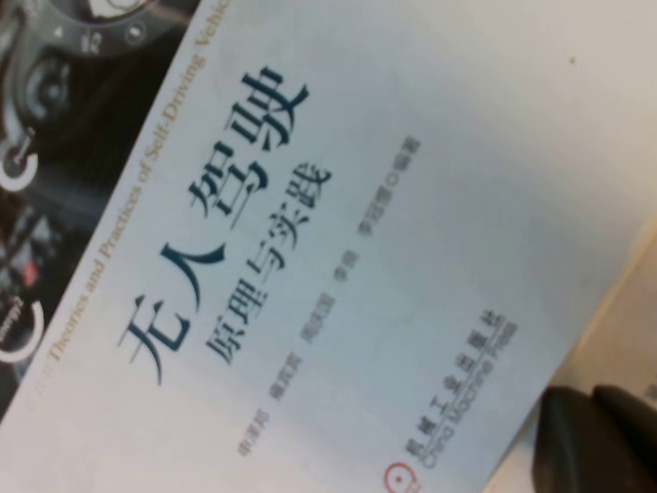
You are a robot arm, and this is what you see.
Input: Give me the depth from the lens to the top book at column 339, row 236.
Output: Around 129 millimeters.
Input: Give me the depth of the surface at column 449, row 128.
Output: Around 123 millimeters.
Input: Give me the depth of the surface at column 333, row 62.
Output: Around 132 millimeters.
